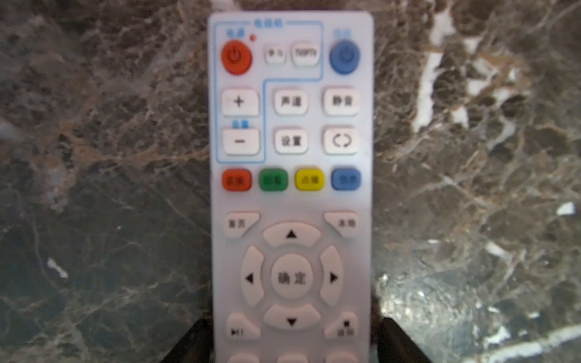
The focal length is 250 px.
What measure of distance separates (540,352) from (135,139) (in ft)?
0.562

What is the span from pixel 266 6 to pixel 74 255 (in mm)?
110

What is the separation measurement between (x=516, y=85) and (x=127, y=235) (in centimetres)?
15.0

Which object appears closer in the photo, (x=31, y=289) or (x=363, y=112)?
(x=363, y=112)

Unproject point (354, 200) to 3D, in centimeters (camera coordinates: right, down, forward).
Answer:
(1.9, 0.5, 7.6)

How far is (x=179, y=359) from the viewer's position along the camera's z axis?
72mm

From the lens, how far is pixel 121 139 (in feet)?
0.301

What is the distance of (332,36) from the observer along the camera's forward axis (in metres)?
0.074

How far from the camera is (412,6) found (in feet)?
0.289

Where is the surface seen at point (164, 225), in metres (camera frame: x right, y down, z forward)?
(-0.047, 0.015, 0.094)

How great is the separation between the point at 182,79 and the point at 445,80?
0.093 metres

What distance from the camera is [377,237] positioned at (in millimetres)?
94

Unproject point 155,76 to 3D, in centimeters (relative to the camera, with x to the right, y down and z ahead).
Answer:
(-4.7, -3.4, 9.0)

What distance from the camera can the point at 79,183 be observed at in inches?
3.66

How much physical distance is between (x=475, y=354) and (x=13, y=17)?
20.4cm

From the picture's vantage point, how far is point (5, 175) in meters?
0.093

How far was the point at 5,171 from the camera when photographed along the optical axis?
3.65 inches

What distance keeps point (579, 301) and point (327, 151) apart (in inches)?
4.51

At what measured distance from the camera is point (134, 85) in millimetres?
90

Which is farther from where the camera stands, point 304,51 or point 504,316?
point 504,316
